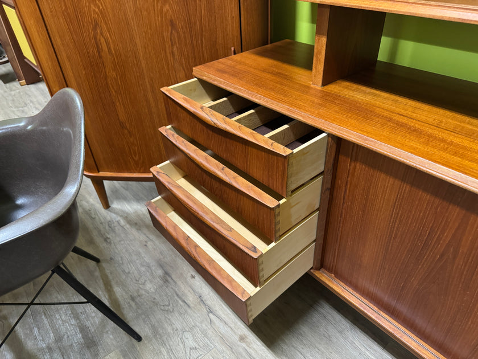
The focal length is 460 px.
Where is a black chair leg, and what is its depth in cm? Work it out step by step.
Location: (96, 302)
Edges: (55, 266), (140, 341)
Apparent size = sqrt((140 - 55)^2 + (341 - 266)^2) = 113 px
Actual size ≈ 31.6 cm
Depth = focal length * actual size / apparent size = 460 * 31.6 / 113 = 128.6 cm
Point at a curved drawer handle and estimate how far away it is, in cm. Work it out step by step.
Location: (226, 123)
Edges: (161, 89), (289, 154)
Apparent size = sqrt((289 - 161)^2 + (154 - 89)^2) = 144 px
Actual size ≈ 35.8 cm
Depth = focal length * actual size / apparent size = 460 * 35.8 / 144 = 114.4 cm
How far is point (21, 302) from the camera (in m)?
1.558
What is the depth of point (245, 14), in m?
1.457
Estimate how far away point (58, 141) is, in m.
1.231
